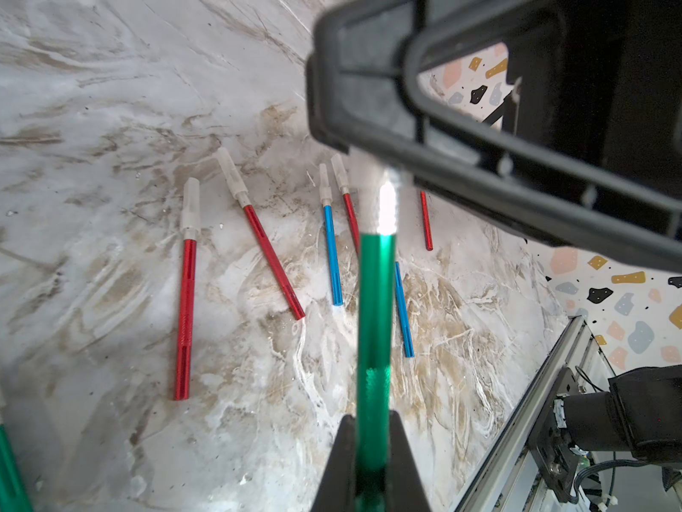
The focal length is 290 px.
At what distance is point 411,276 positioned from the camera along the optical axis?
1.065ft

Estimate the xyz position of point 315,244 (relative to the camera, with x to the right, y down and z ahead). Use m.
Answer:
(-0.022, -0.009, 0.268)

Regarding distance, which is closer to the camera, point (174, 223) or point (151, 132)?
point (174, 223)

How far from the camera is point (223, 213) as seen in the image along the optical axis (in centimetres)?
23.1

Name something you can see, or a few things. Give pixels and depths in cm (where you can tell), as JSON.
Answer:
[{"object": "loose knives", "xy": [184, 310], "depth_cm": 18.2}, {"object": "green knife", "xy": [373, 310]}]

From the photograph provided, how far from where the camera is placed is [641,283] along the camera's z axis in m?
0.513

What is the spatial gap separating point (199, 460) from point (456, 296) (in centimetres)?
30.6

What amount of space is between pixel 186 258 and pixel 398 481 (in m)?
0.179

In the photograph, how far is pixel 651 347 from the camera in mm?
515

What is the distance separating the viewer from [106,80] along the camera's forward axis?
0.226 meters

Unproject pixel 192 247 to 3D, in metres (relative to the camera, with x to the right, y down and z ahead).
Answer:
(-0.098, -0.005, 0.201)

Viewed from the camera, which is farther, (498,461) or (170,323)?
(498,461)

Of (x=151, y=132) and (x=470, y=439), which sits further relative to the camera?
(x=470, y=439)

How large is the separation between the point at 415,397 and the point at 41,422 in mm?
241

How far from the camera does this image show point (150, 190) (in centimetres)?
20.8

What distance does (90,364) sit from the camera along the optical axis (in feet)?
0.508

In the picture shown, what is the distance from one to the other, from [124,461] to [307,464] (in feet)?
0.326

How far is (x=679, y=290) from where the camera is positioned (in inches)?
18.86
